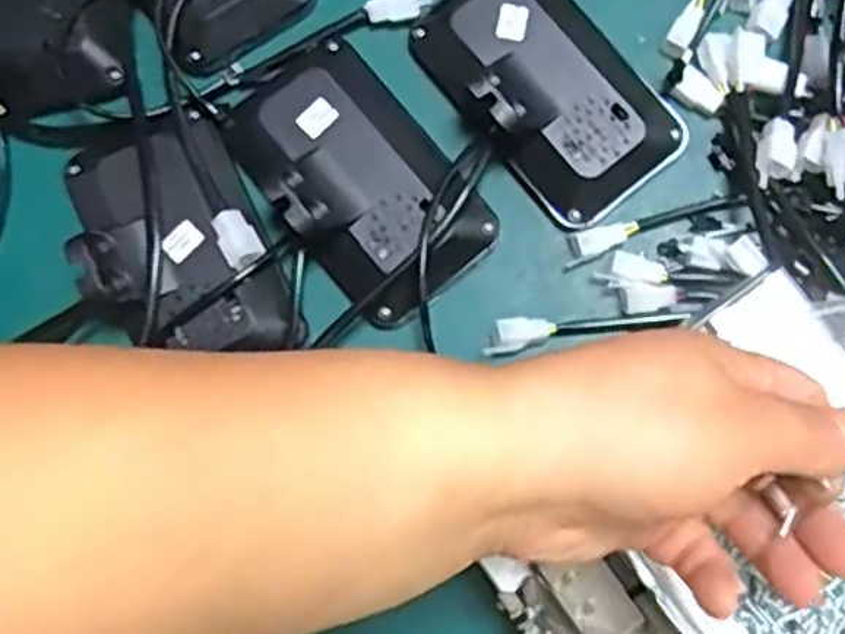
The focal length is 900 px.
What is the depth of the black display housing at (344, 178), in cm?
49.5
